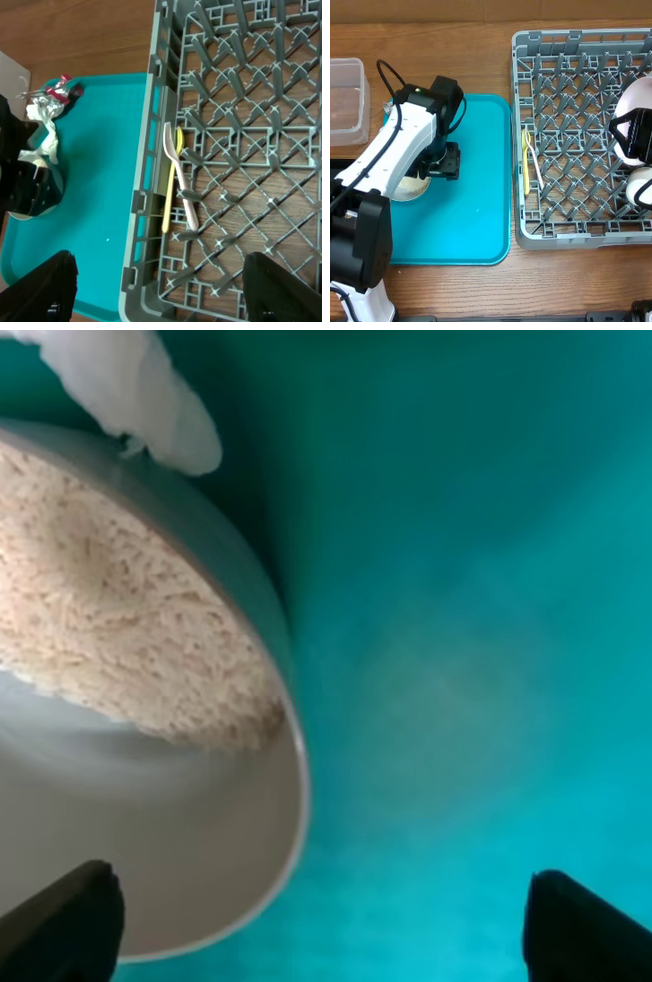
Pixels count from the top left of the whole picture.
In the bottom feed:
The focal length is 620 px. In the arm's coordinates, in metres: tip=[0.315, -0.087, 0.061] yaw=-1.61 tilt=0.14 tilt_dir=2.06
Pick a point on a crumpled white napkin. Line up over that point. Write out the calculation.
Crumpled white napkin: pixel (122, 378)
Going straight down, the gripper lands at: (351, 681)
Error right in the picture ~ -0.034 m
Error up in the picture ~ 0.070 m
Picture right, in the arm's axes = (cos(yaw), sin(yaw)) = (cos(-1.61), sin(-1.61)) = (-0.039, -0.999)
Picture up, in the arm's axes = (-sin(yaw), cos(yaw)) = (0.999, -0.039)
Move = error right * picture right + error up * picture up = -0.034 * (-0.039, -0.999) + 0.070 * (0.999, -0.039) = (0.071, 0.031) m
Target = tip + move = (0.315, -0.087) + (0.071, 0.031) = (0.386, -0.056) m
Length of the move = sqrt(0.071**2 + 0.031**2) = 0.077 m
Lined up before the move (within 0.02 m)? 0.077 >= 0.02, so no
